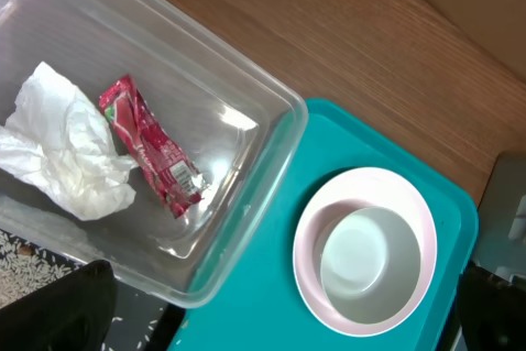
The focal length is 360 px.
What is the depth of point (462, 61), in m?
0.495
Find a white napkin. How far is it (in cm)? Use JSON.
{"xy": [51, 146], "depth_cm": 28.5}
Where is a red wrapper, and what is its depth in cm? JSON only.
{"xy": [173, 176], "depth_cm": 32.0}
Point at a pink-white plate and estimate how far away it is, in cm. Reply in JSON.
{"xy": [364, 187], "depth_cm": 41.5}
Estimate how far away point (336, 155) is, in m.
0.415
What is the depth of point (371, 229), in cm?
42.1
